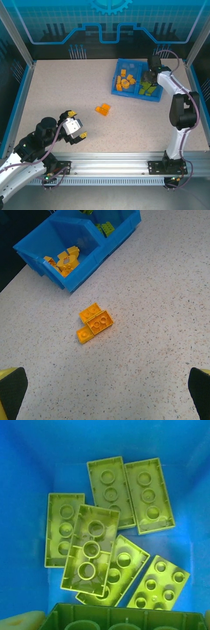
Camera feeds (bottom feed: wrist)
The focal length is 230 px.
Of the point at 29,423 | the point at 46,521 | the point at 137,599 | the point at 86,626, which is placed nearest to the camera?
the point at 86,626

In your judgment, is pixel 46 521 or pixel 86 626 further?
pixel 46 521

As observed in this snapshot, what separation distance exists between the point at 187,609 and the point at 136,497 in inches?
4.23

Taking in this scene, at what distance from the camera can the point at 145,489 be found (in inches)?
7.81

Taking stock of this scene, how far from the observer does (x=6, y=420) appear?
0.128m

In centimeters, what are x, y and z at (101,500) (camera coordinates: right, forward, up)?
(-0.3, 20.1, 2.1)

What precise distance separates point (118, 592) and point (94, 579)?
2.3cm

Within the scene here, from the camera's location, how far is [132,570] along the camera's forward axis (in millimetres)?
188

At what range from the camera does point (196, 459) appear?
19.0 centimetres

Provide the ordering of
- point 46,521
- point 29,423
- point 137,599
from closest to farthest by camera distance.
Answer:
1. point 29,423
2. point 137,599
3. point 46,521

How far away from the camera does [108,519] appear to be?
186mm

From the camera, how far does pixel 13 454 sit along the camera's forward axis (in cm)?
13.7

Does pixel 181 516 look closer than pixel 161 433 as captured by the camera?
No

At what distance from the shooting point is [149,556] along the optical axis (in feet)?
0.610

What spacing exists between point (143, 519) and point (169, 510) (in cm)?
2.4

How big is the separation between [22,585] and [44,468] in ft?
0.302

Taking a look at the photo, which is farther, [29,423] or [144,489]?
[144,489]

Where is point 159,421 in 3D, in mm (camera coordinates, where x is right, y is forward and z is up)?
(37, 156, 71)

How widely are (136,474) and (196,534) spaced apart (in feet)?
0.245

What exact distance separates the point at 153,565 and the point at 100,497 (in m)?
0.074

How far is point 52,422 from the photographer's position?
0.159 metres

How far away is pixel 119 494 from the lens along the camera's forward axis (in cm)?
20.1

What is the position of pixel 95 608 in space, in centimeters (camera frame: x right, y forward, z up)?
(-0.4, 8.8, -3.3)
